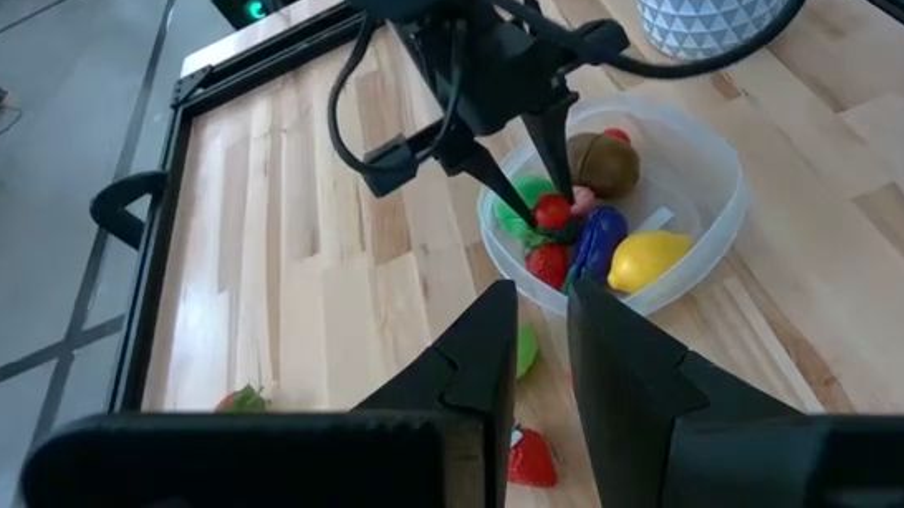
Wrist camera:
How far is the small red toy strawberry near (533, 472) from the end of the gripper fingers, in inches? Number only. 9.4
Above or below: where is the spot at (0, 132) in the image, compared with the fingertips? above
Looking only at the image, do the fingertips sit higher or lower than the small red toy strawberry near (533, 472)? higher
